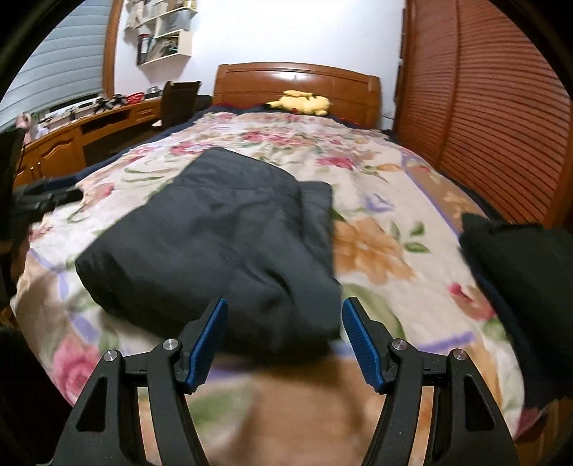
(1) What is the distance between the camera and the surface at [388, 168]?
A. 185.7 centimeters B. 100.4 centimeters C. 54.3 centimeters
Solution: C
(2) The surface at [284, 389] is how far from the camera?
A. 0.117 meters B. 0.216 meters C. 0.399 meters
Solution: A
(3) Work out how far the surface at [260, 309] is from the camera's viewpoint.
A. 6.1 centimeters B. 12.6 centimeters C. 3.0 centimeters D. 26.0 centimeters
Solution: B
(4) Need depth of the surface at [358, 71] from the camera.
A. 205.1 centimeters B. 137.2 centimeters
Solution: B
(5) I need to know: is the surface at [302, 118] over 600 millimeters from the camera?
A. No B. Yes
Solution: B
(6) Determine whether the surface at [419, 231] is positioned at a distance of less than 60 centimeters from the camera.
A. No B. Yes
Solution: B
